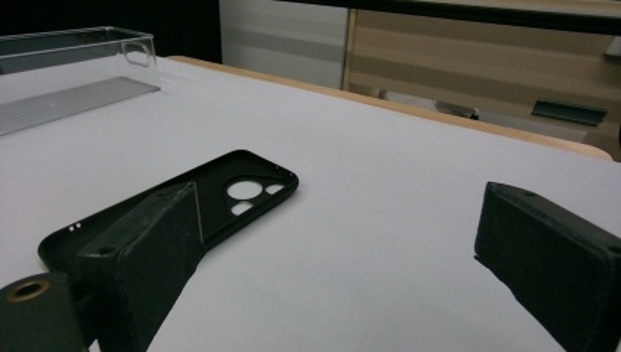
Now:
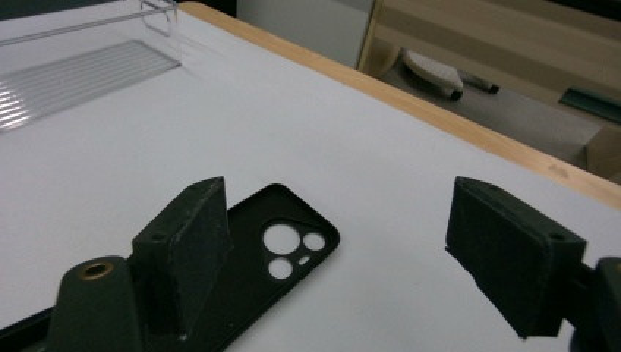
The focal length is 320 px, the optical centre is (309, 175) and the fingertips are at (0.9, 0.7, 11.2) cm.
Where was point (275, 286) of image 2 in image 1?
[236, 220]
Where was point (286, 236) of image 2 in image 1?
[249, 188]
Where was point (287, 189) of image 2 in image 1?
[251, 153]
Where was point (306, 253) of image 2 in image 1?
[267, 196]
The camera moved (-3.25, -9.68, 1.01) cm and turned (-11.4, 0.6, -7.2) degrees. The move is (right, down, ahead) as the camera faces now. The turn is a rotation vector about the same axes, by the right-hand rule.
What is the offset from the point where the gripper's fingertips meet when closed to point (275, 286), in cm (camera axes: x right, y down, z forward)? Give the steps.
Same point in image 1: (236, 220)
Lens distortion: small
Corrected for the turn = (236, 220) rotated by (11.4, -0.6, 7.2) degrees = (232, 147)
Parallax in y = 147 - 286 = -139 px
Pixels from centre = 147 - 175 = -28 px
Depth = (focal length · move down - pixels from centre · move ahead) / parallax = (320 · (-9.68) - (-28) · 1.01) / (-139) = (-3097.6 - (-28.28)) / (-139) = -3069.32 / (-139) = 22.1 cm
Right of the camera = (x - centre x) · depth / focal length = (275 - 309) · 22.1 / 320 = -2.3 cm
Down from the camera = (y - centre y) · depth / focal length = (286 - 175) · 22.1 / 320 = 7.7 cm
From the fingertips = (right, down, depth) - fingertips = (-2.3, 7.7, 22.1) - (0.9, 0.7, 11.2) = (-3.2, 7.0, 10.9) cm
If I closed now, would that point be between the fingertips? no
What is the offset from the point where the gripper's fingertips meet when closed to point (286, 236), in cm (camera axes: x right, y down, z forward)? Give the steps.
Same point in image 1: (249, 188)
Lens distortion: small
Corrected for the turn = (249, 188) rotated by (11.4, -0.6, 7.2) degrees = (248, 116)
Parallax in y = 116 - 236 = -120 px
Pixels from centre = 116 - 175 = -59 px
Depth = (focal length · move down - pixels from centre · move ahead) / parallax = (320 · (-9.68) - (-59) · 1.01) / (-120) = (-3097.6 - (-59.59)) / (-120) = -3038.01 / (-120) = 25.3 cm
Right of the camera = (x - centre x) · depth / focal length = (286 - 309) · 25.3 / 320 = -1.8 cm
Down from the camera = (y - centre y) · depth / focal length = (236 - 175) · 25.3 / 320 = 4.8 cm
From the fingertips = (right, down, depth) - fingertips = (-1.8, 4.8, 25.3) - (0.9, 0.7, 11.2) = (-2.7, 4.1, 14.1) cm
If I closed now, would that point be between the fingertips? no
